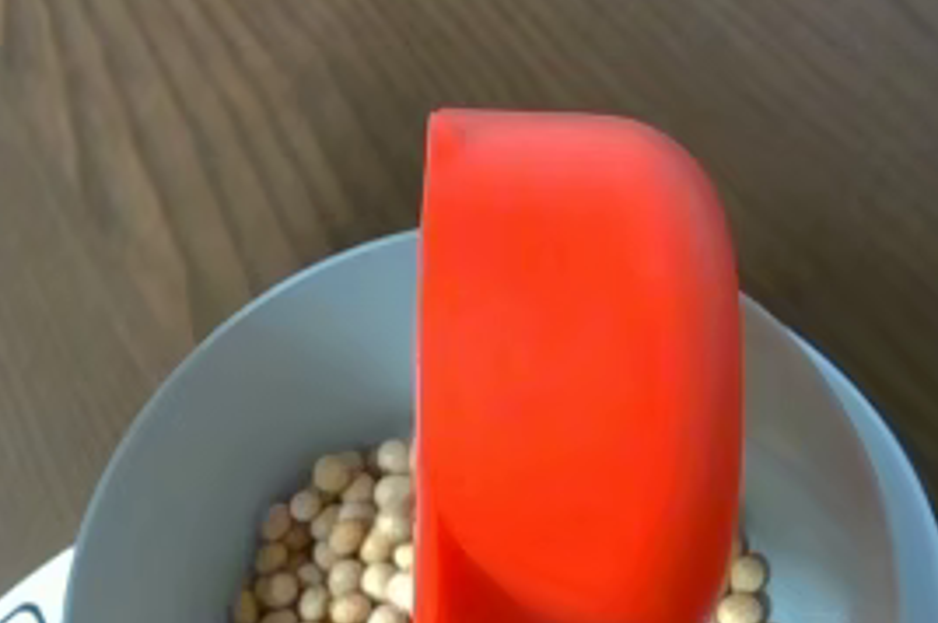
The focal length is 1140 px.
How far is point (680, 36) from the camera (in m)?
0.295
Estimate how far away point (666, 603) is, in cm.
9.0
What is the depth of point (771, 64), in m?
0.283
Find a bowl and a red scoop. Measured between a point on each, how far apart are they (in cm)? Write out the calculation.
Bowl: pixel (288, 393), depth ≈ 20.1 cm
Red scoop: pixel (575, 260), depth ≈ 9.3 cm
Gap in the image plane ≈ 3.4 cm
Depth gap = 20.1 - 9.3 = 10.8 cm
Straight-line distance = √(gap in the image plane² + depth gap²) = √(3.4² + 10.8²) = 11.3 cm
